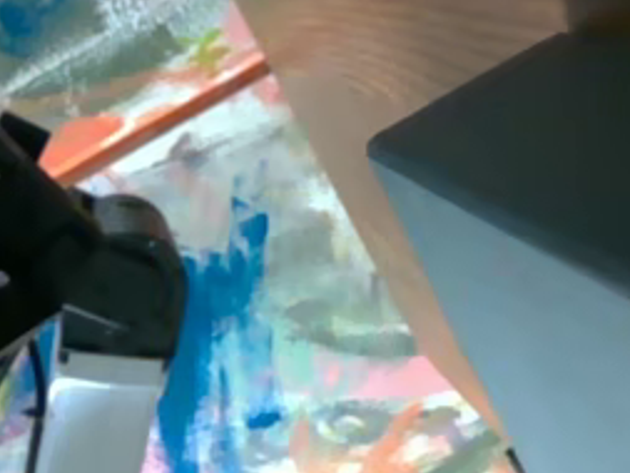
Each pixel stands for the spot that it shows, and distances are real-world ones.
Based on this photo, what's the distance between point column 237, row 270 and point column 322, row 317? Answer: About 16.8 centimetres
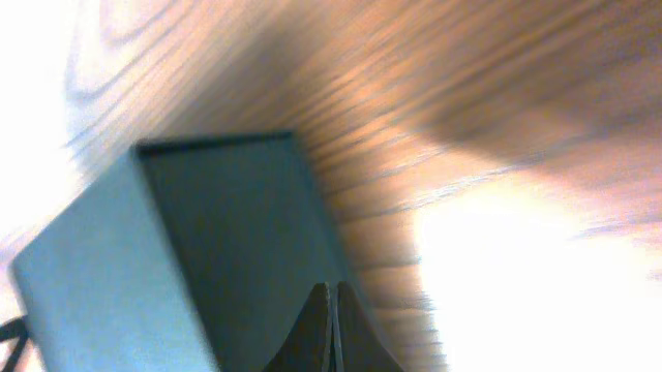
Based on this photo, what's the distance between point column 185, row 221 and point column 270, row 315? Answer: About 4.5 centimetres
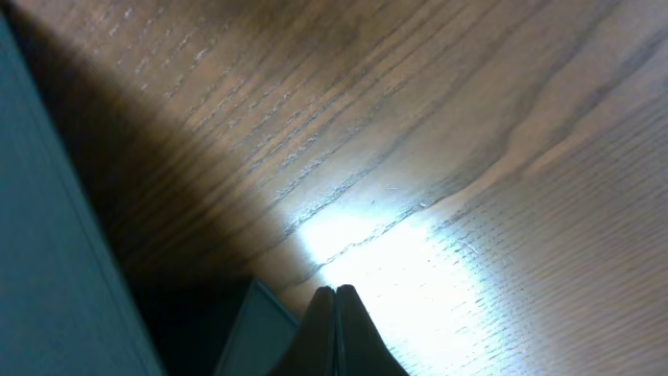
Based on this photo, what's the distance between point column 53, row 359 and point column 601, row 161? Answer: About 23.3 centimetres
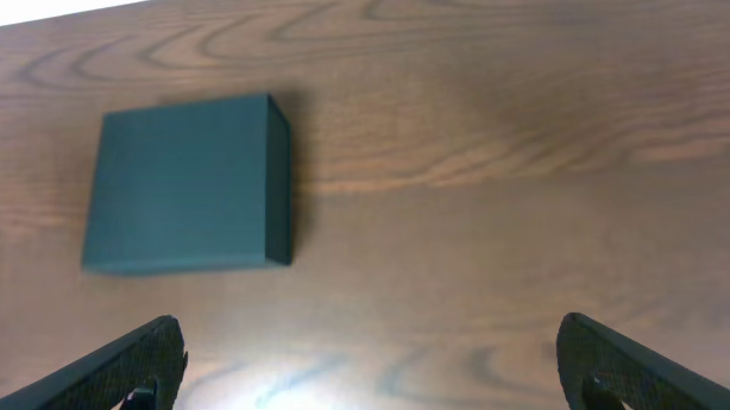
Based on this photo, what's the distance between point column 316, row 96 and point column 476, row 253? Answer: About 28.1 centimetres
